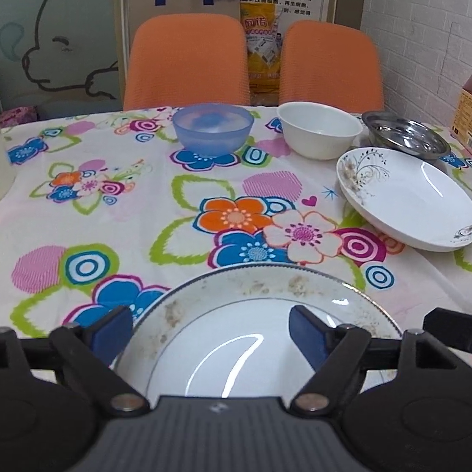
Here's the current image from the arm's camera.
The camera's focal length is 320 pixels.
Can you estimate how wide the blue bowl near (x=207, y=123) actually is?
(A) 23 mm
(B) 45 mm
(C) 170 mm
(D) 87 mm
(D)
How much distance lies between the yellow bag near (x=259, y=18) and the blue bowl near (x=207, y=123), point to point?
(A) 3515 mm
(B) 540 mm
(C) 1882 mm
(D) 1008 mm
(D)
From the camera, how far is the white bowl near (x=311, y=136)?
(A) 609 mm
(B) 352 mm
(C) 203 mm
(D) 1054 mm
(B)
